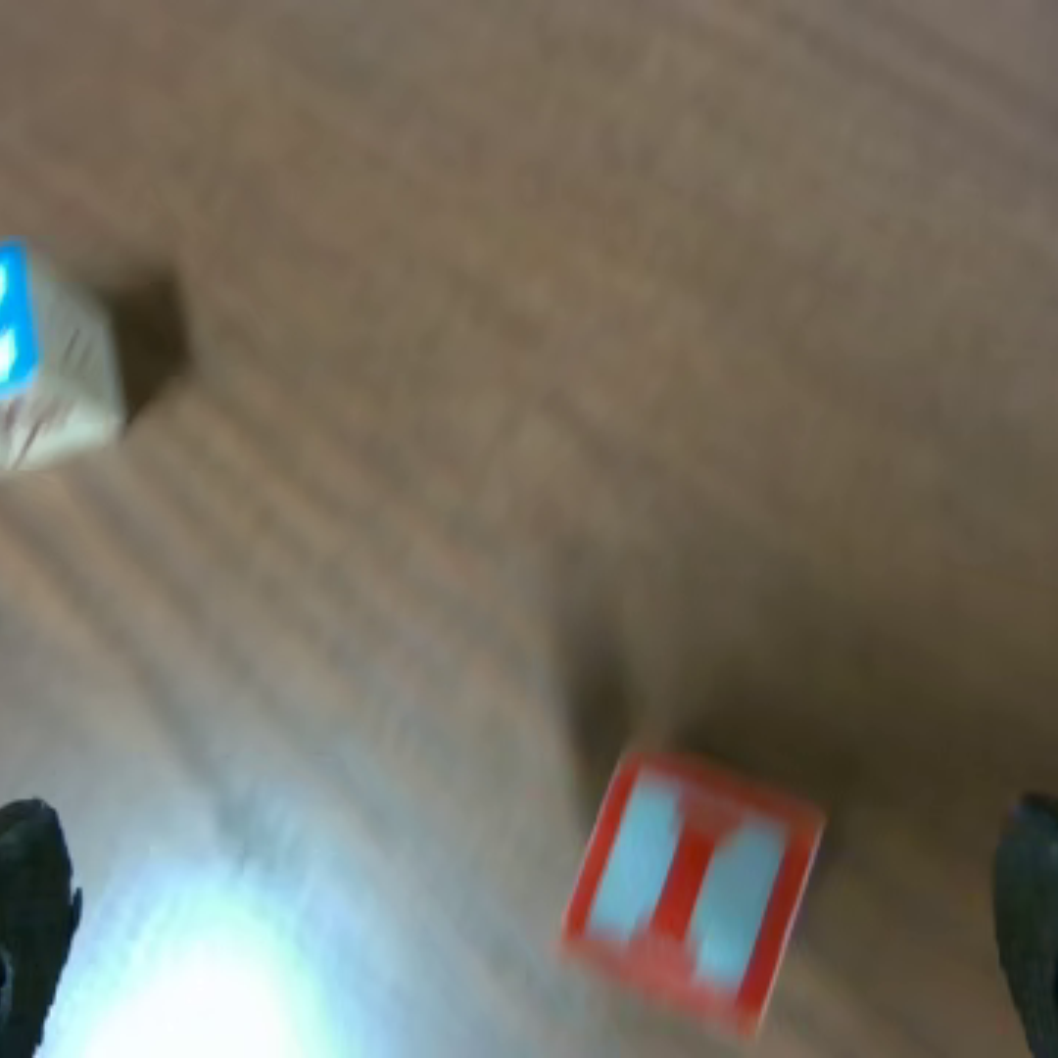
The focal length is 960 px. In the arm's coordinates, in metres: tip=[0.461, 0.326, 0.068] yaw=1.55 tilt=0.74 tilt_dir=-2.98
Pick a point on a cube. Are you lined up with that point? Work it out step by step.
Cube: pixel (1, 339)
Spot straight below the gripper: (566, 858)
Error right in the image ≈ -0.104 m
Error up in the image ≈ 0.089 m
Image right, in the arm's axes = (cos(yaw), sin(yaw)) = (cos(1.55), sin(1.55)) = (0.021, 1.000)
Image up, in the arm's axes = (-sin(yaw), cos(yaw)) = (-1.000, 0.021)
Move = error right × image right + error up × image up = -0.104 × (0.021, 1.000) + 0.089 × (-1.000, 0.021) = (-0.091, -0.102) m
New position = tip + move = (0.461, 0.326) + (-0.091, -0.102) = (0.370, 0.224) m
Length of the move = √((-0.091)² + (-0.102)²) = 0.137 m
Lined up (within 0.02 m)? 0.137 ≥ 0.02, so no
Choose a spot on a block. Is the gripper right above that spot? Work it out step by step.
Block: pixel (706, 839)
Spot straight below the gripper: (566, 858)
Error right in the image ≈ 0.020 m
Error up in the image ≈ 0.003 m
Image right, in the arm's axes = (cos(yaw), sin(yaw)) = (cos(1.55), sin(1.55)) = (0.021, 1.000)
Image up, in the arm's axes = (-sin(yaw), cos(yaw)) = (-1.000, 0.021)
Move = error right × image right + error up × image up = 0.020 × (0.021, 1.000) + 0.003 × (-1.000, 0.021) = (-0.003, 0.020) m
New position = tip + move = (0.461, 0.326) + (-0.003, 0.020) = (0.458, 0.346) m
Length of the move = √((-0.003)² + 0.020²) = 0.02022 m
Lined up (within 0.02 m)? 0.02022 ≥ 0.02, so no
